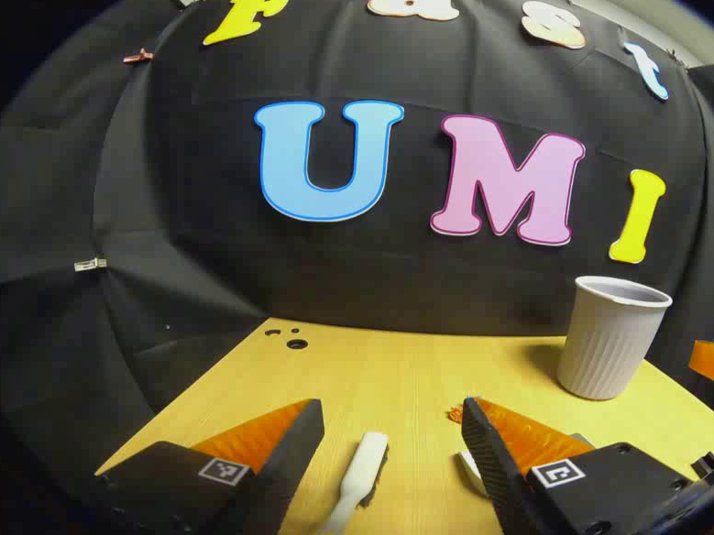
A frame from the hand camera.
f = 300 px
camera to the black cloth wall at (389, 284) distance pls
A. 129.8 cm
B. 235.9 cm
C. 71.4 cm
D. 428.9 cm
C

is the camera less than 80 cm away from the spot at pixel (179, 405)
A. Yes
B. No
A

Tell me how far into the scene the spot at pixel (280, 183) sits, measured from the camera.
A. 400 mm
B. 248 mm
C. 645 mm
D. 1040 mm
C

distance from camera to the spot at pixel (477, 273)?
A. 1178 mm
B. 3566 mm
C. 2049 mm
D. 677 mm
D

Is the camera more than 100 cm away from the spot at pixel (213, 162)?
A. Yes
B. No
B

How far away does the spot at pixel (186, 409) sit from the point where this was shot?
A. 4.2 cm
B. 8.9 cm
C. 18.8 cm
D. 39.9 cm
D

